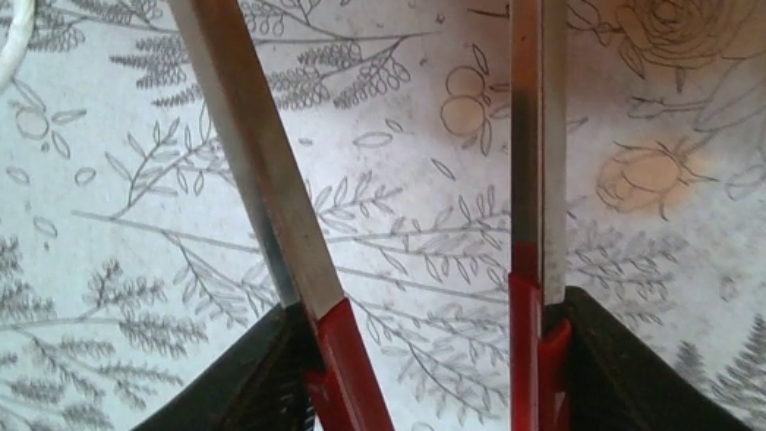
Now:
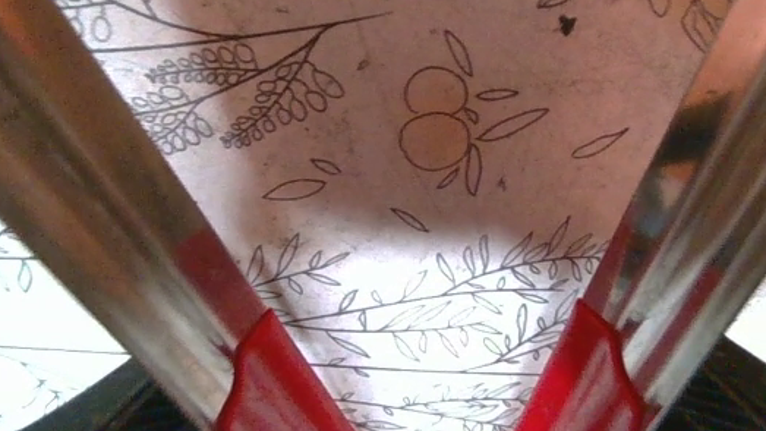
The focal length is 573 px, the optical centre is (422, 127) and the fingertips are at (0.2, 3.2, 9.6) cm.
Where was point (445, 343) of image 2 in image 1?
[461, 269]
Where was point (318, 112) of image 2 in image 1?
[393, 89]
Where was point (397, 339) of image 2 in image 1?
[427, 261]
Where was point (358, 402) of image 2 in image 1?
[395, 312]
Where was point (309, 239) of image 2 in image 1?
[377, 176]
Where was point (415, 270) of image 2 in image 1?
[444, 207]
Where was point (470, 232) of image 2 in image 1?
[482, 182]
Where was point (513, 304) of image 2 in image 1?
[508, 242]
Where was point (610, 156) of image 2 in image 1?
[575, 136]
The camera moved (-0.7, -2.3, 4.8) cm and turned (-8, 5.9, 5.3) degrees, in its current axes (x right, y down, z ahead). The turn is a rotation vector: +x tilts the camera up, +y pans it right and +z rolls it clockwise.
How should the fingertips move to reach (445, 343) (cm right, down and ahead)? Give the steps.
Match in image 1: (461, 269)
Lens distortion: small
With the camera's turn undone = (461, 269) rotated by (8, -5.9, -5.3) degrees = (411, 185)
Shift in y = 185 - 343 = -158 px
Pixels from centre = 185 - 127 = 58 px
Depth = (focal length × move down - pixels from centre × move ahead) / shift = (573 × (-2.3) - 58 × 4.8) / (-158) = (-1317.9 - 278.4) / (-158) = -1596.3 / (-158) = 10.1 cm
Right of the camera = (x - centre x) × depth / focal length = (445 - 422) × 10.1 / 573 = 0.4 cm
Down from the camera = (y - centre y) × depth / focal length = (343 - 127) × 10.1 / 573 = 3.8 cm
Offset = (right, down, depth) - fingertips = (0.4, 3.8, 10.1) - (0.2, 3.2, 9.6) = (0.2, 0.6, 0.5) cm
Would the fingertips close on that exact spot? yes
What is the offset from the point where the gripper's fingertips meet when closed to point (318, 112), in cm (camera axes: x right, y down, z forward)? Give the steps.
Match in image 1: (393, 89)
Lens distortion: small
With the camera's turn undone = (393, 89) rotated by (8, -5.9, -5.3) degrees = (325, 12)
Shift in y = 12 - 112 = -100 px
Pixels from centre = 12 - 127 = -115 px
Depth = (focal length × move down - pixels from centre × move ahead) / shift = (573 × (-2.3) - (-115) × 4.8) / (-100) = (-1317.9 - (-552)) / (-100) = -765.9 / (-100) = 7.7 cm
Right of the camera = (x - centre x) × depth / focal length = (318 - 422) × 7.7 / 573 = -1.4 cm
Down from the camera = (y - centre y) × depth / focal length = (112 - 127) × 7.7 / 573 = -0.2 cm
Offset = (right, down, depth) - fingertips = (-1.4, -0.2, 7.7) - (0.2, 3.2, 9.6) = (-1.6, -3.4, -1.9) cm
Would the fingertips close on that exact spot? no
